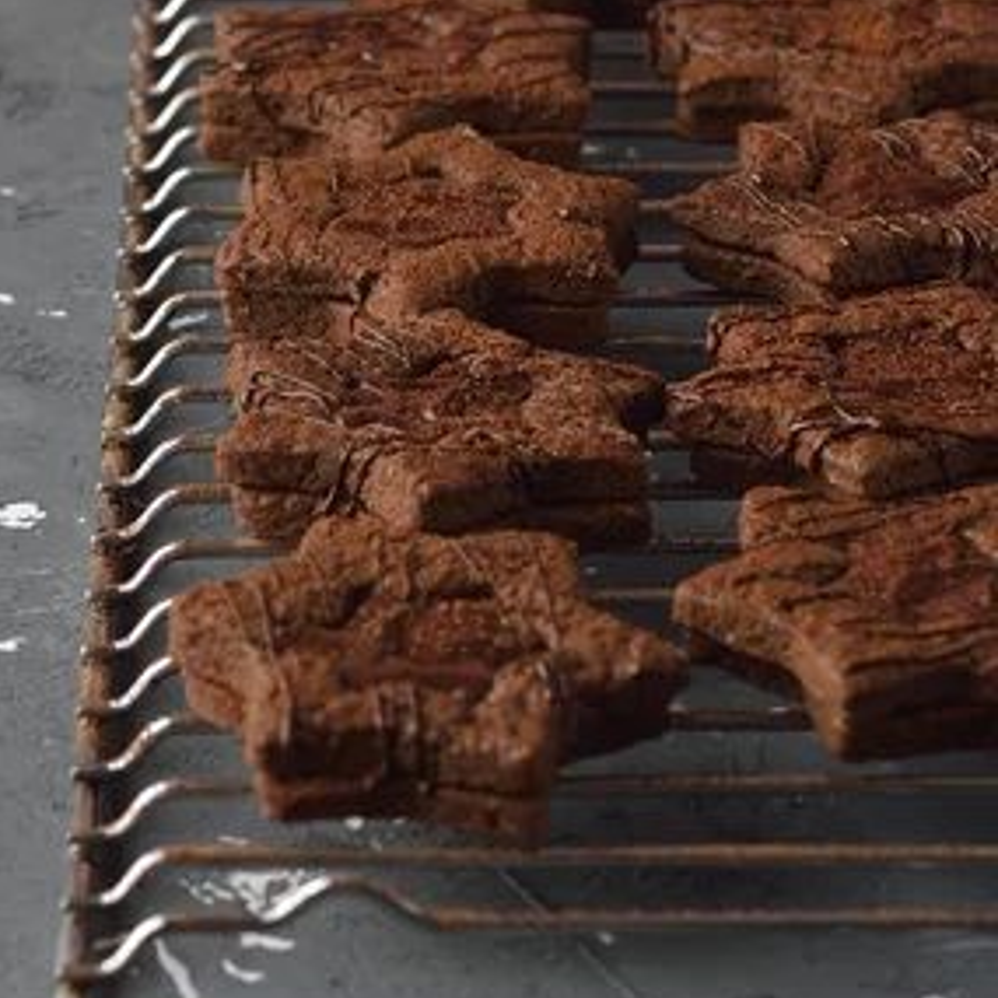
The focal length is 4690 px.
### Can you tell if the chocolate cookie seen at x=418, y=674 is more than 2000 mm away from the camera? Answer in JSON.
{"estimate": false}

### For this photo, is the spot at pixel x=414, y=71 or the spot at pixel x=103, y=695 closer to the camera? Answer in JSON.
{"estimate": "spot at pixel x=103, y=695"}

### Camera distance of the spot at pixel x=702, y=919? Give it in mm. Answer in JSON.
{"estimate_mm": 658}

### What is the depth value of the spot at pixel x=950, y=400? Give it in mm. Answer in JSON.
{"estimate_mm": 748}

